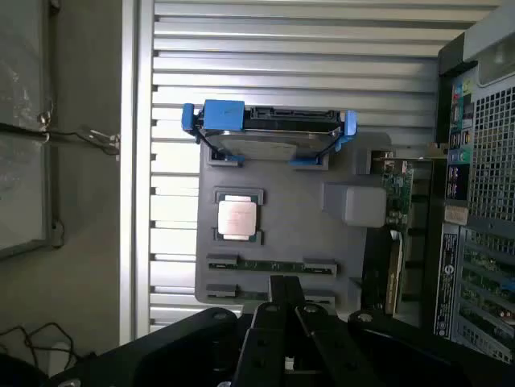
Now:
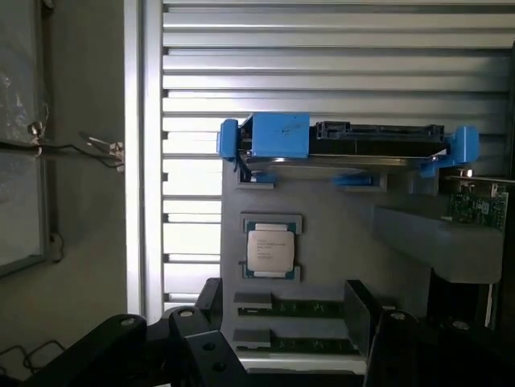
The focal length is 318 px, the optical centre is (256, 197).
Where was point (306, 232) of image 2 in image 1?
[267, 203]
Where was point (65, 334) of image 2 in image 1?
[64, 317]
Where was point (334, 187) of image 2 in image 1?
[291, 167]
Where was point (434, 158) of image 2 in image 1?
[333, 133]
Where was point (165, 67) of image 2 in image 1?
[155, 66]
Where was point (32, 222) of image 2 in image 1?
[35, 208]
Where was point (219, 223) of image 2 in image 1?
[197, 196]
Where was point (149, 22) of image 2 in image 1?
[142, 27]
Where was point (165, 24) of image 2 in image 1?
[156, 31]
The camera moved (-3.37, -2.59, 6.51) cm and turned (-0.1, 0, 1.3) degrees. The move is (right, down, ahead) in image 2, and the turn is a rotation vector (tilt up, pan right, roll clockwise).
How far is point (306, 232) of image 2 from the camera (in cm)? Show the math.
Match in image 1: (267, 203)
Lens distortion: small
Without the rotation = (267, 203) rotated by (0.1, 0, -1.3) degrees = (267, 202)
Shift in x = 267 - 306 = -39 px
Pixels from centre = 267 - 256 = 11 px
Depth = (focal length × move right - pixels from centre × move ahead) / shift = (318 × (-3.37) - 11 × 6.51) / (-39) = (-1071.66 - 71.61) / (-39) = -1143.27 / (-39) = 29.3 cm
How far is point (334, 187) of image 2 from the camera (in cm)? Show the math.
Match in image 1: (291, 167)
Lens distortion: small
Without the rotation = (291, 167) rotated by (0.1, 0, -1.3) degrees = (290, 166)
Shift in x = 290 - 334 = -44 px
Pixels from centre = 290 - 256 = 34 px
Depth = (focal length × move right - pixels from centre × move ahead) / shift = (318 × (-3.37) - 34 × 6.51) / (-44) = (-1071.66 - 221.34) / (-44) = -1293 / (-44) = 29.4 cm
